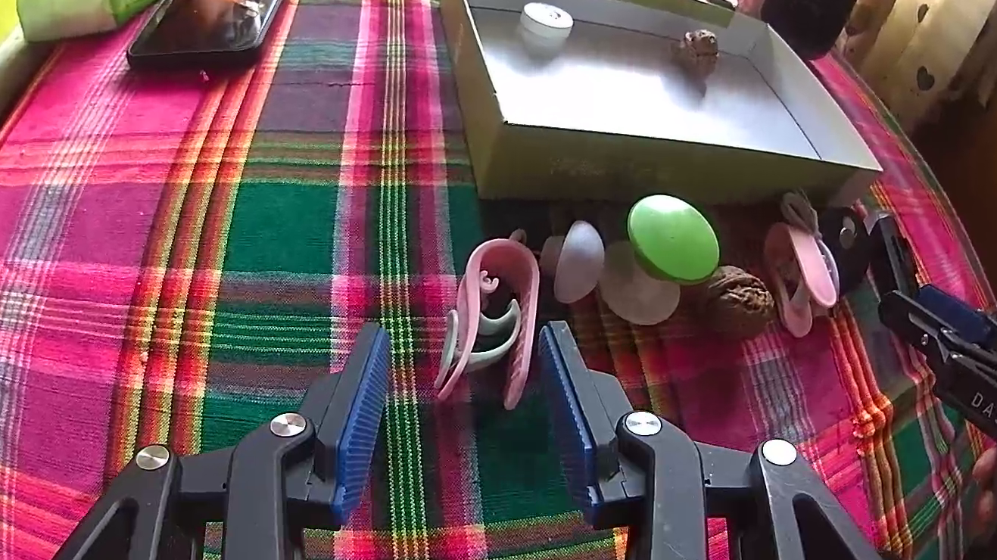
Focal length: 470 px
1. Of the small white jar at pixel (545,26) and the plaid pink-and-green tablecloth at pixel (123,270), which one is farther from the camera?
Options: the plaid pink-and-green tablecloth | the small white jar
the small white jar
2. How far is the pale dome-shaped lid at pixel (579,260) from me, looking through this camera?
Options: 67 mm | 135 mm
135 mm
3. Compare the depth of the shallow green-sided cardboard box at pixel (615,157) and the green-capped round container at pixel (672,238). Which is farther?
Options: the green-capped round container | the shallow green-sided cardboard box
the shallow green-sided cardboard box
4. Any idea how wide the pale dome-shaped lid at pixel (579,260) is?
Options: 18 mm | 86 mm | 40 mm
18 mm
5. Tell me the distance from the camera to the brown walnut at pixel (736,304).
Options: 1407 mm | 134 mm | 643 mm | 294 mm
134 mm
